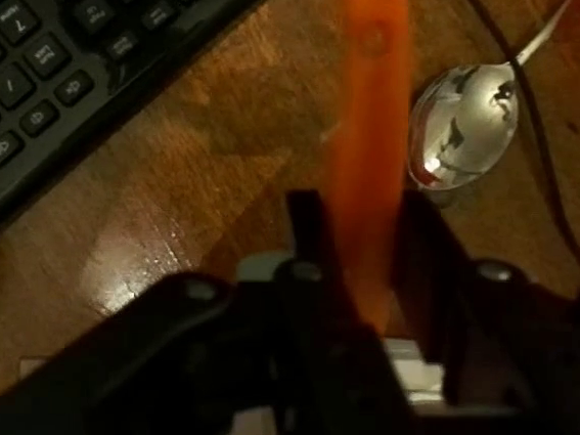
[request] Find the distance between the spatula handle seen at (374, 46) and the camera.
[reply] about 0.15 meters
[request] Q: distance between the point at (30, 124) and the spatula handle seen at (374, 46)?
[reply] about 0.19 meters
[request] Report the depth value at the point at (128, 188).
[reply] about 0.33 meters
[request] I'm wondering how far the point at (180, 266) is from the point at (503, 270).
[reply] about 0.22 meters
